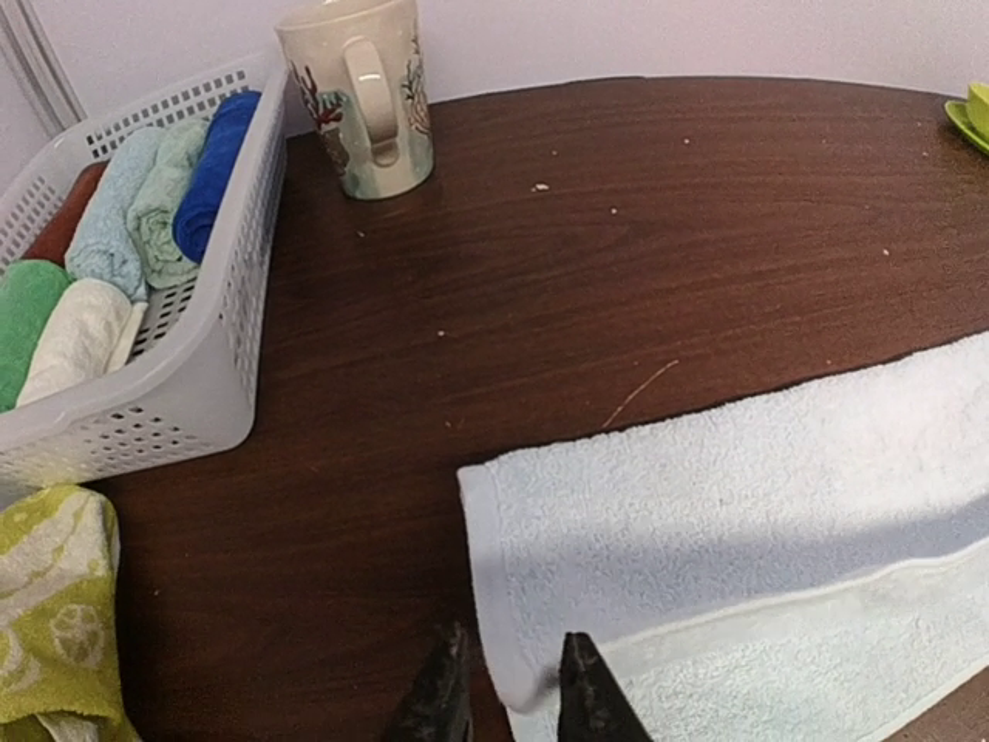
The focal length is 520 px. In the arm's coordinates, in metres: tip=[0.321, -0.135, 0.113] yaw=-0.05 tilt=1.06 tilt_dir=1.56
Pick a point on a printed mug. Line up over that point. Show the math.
Printed mug: pixel (351, 50)
Going straight down, the gripper lands at: (529, 682)
Gap right in the picture ~ -0.088 m
Gap up in the picture ~ 0.270 m
Picture right, in the arm's axes = (cos(yaw), sin(yaw)) = (cos(-0.05), sin(-0.05)) = (0.999, -0.050)
Picture up, in the arm's axes = (-sin(yaw), cos(yaw)) = (0.050, 0.999)
Move = gap right * picture right + gap up * picture up = -0.088 * (0.999, -0.050) + 0.270 * (0.050, 0.999) = (-0.074, 0.274) m
Target = tip + move = (0.321, -0.135) + (-0.074, 0.274) = (0.247, 0.139) m
Length of the move = sqrt((-0.074)**2 + 0.274**2) = 0.284 m
Lined up to begin with (within 0.02 m)? 0.284 >= 0.02, so no
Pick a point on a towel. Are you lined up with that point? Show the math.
Towel: pixel (232, 122)
Going straight down, the gripper lands at: (529, 682)
Gap right in the picture ~ -0.204 m
Gap up in the picture ~ 0.315 m
Picture right, in the arm's axes = (cos(yaw), sin(yaw)) = (cos(-0.05), sin(-0.05)) = (0.999, -0.050)
Picture up, in the arm's axes = (-sin(yaw), cos(yaw)) = (0.050, 0.999)
Move = gap right * picture right + gap up * picture up = -0.204 * (0.999, -0.050) + 0.315 * (0.050, 0.999) = (-0.188, 0.325) m
Target = tip + move = (0.321, -0.135) + (-0.188, 0.325) = (0.133, 0.190) m
Length of the move = sqrt((-0.188)**2 + 0.325**2) = 0.375 m
Lined up (within 0.02 m)? 0.375 >= 0.02, so no
